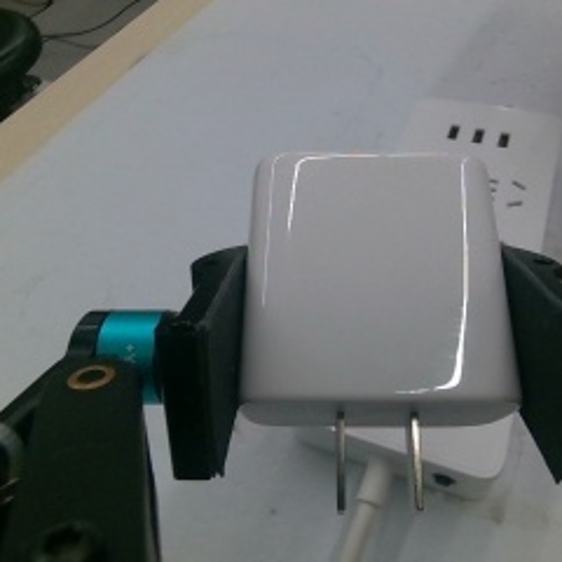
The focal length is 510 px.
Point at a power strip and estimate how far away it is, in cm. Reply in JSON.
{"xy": [502, 134], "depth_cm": 28.6}
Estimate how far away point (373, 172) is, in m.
0.103
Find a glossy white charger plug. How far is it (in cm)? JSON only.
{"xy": [378, 347], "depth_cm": 8.8}
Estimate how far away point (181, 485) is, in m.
0.215
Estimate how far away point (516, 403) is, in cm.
8.7
